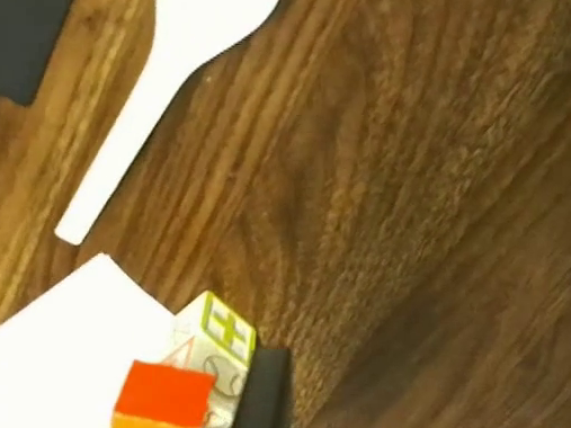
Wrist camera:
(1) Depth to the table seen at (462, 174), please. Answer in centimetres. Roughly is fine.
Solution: 31 centimetres
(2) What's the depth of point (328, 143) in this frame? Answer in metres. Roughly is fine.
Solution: 0.31 metres
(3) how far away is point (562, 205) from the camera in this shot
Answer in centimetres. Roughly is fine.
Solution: 32 centimetres
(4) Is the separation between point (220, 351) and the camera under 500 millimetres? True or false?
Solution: true
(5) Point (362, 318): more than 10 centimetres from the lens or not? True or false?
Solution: true
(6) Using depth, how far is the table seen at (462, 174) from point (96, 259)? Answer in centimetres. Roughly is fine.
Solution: 15 centimetres
